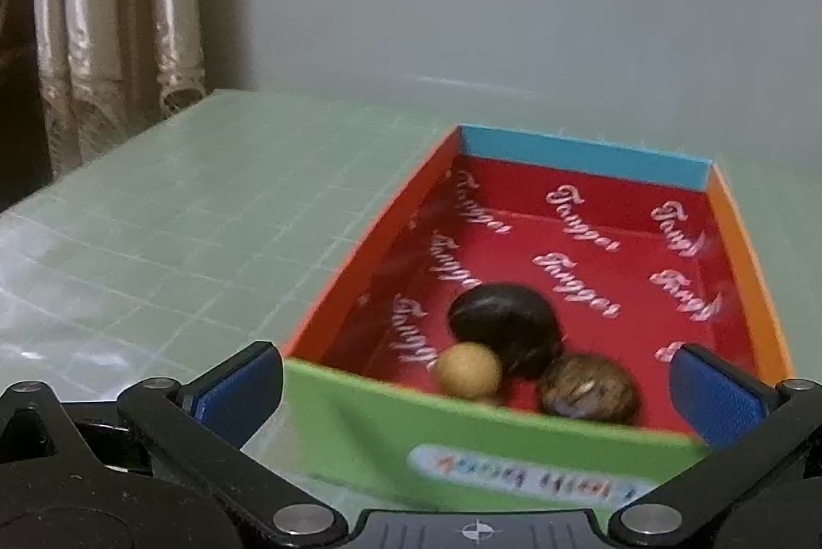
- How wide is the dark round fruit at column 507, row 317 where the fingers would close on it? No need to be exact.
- roughly 3cm
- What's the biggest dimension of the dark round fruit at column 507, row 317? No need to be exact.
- roughly 5cm
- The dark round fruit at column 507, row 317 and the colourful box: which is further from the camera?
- the colourful box
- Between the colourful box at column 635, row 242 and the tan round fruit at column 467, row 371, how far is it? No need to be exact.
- roughly 18cm
